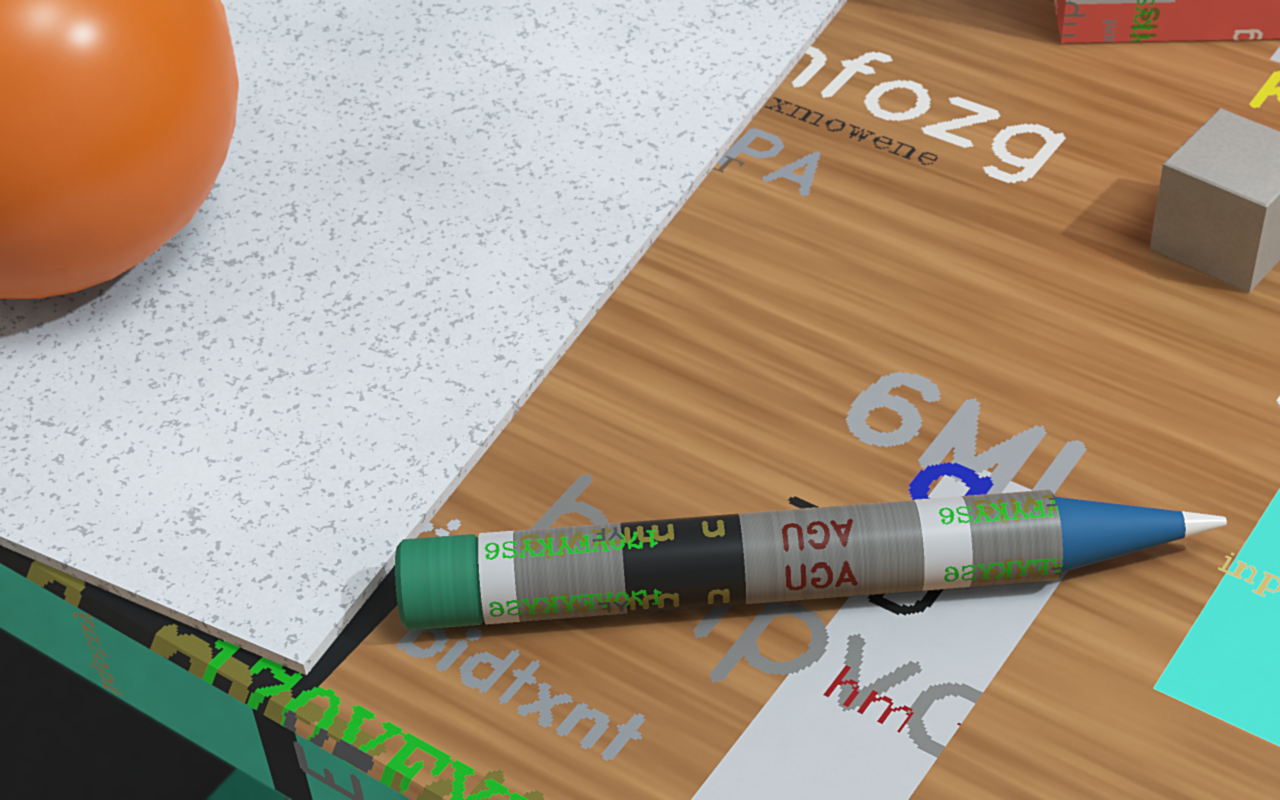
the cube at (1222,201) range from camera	0.398 metres
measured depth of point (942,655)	0.348 metres
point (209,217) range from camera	0.434 metres
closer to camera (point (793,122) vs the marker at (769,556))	the marker at (769,556)
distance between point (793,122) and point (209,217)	0.123 metres
